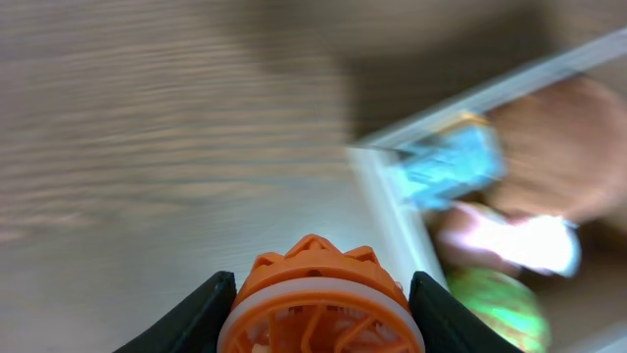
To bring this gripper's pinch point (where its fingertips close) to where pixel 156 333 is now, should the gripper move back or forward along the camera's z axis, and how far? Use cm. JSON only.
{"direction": "back", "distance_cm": 3.4}

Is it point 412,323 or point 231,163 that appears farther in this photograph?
point 231,163

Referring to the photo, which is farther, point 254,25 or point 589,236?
point 589,236

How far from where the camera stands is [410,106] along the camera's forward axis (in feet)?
0.932

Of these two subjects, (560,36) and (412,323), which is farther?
(560,36)

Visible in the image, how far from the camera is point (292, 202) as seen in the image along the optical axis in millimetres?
284

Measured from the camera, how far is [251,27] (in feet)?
0.875

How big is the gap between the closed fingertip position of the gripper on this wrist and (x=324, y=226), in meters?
0.193

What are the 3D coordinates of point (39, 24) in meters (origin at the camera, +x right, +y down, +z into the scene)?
(-0.221, -0.123, 0.253)

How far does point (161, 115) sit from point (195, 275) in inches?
5.60

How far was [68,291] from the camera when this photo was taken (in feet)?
0.903

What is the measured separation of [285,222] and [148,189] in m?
0.121

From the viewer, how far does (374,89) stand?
28.0 cm

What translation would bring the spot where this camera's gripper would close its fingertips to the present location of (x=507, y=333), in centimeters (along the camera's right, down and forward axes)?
(12.9, 7.1, 11.4)

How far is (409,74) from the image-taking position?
11.07 inches

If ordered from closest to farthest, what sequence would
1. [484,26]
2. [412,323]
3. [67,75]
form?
[412,323]
[67,75]
[484,26]

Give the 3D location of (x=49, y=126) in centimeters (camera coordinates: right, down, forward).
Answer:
(-22.1, -4.1, 26.1)

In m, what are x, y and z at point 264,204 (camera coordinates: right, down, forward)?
(-0.045, 0.024, 0.282)

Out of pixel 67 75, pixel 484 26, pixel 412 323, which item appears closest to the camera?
pixel 412 323

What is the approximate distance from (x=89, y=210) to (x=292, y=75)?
20.9 centimetres

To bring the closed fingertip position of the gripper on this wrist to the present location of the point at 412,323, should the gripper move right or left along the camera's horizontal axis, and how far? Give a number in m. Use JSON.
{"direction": "right", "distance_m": 0.025}

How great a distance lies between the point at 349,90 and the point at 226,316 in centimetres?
22.9

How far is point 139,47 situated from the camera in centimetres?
26.1

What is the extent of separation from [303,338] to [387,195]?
21.9 cm

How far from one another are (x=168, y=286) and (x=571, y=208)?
0.337m

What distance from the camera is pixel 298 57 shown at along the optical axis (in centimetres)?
27.2

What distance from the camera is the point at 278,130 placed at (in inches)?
10.89
